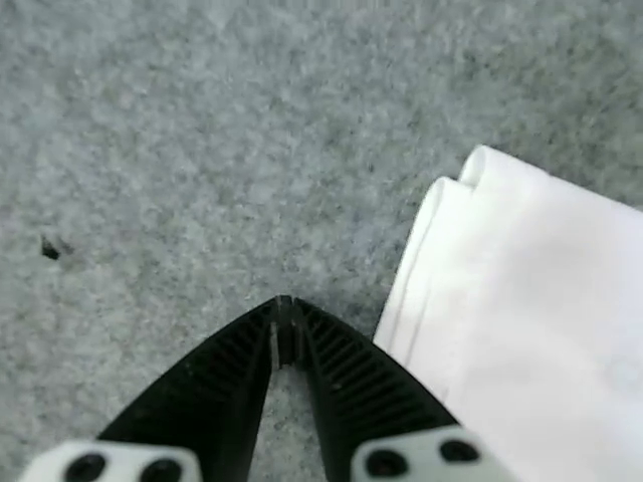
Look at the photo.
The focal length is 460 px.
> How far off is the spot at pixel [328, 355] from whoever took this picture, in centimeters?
10.3
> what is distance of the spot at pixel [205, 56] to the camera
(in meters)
0.114
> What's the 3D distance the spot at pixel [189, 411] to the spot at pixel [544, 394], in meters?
0.097
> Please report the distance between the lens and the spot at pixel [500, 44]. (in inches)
4.6
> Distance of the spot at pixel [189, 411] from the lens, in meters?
0.086
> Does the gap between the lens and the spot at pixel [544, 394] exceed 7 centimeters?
yes
